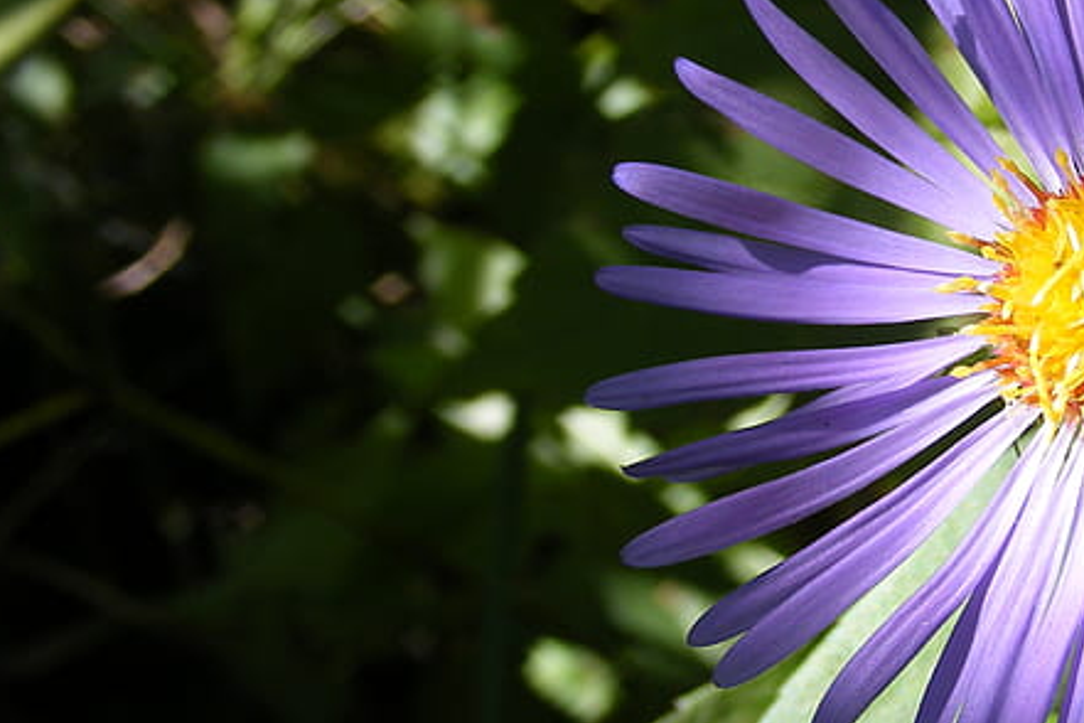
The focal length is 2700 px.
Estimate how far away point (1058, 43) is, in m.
0.10
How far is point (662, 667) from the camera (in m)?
0.14
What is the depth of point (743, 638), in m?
0.10
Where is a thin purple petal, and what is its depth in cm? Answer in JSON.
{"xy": [775, 370], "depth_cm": 10.3}
